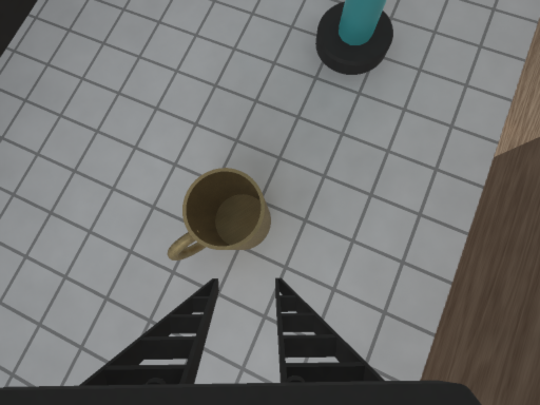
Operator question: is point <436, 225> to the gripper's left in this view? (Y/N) N
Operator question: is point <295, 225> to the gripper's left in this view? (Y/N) N
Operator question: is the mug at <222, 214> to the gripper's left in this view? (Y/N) Y
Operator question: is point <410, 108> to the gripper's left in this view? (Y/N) N
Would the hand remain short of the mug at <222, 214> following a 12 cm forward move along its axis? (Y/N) Y
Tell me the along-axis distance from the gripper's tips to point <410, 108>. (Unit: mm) 210 mm
